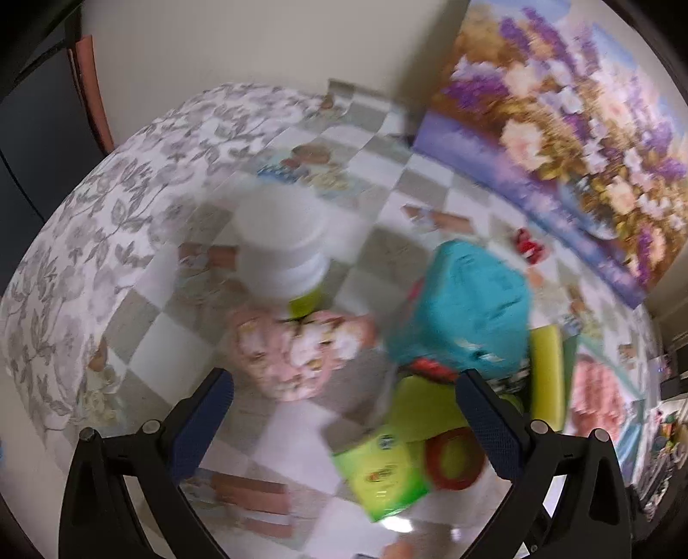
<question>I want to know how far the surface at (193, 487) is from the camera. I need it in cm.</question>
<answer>Its depth is about 13.9 cm.</answer>
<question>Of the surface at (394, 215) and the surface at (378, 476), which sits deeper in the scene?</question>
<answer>The surface at (394, 215) is farther.</answer>
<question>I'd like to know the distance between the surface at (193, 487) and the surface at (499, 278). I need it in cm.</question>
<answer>roughly 27.1 cm</answer>
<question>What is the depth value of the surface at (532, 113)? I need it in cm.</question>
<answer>About 23.0 cm from the camera.</answer>
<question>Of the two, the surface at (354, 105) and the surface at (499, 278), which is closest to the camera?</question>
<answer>Pretty sure it's the surface at (499, 278).</answer>
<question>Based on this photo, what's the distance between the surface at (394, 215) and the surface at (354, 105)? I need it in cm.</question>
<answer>Somewhere around 25.5 cm.</answer>
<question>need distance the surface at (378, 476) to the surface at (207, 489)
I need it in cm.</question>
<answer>Around 13.0 cm, point to point.</answer>
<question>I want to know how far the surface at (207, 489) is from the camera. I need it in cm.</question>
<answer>Its depth is about 14.1 cm.</answer>
